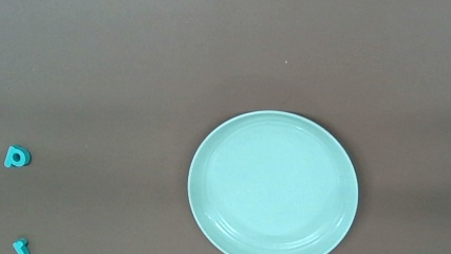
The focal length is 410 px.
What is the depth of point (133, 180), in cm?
51.4
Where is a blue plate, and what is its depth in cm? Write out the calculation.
Location: (274, 181)
Opposite edges: (188, 190), (357, 190)
Apparent span = 357 - 188 = 169 px
True span ≈ 19.7 cm
Depth = focal length × true span / apparent span = 410 × 19.7 / 169 = 47.8 cm
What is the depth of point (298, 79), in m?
0.45
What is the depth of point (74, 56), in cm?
47.1
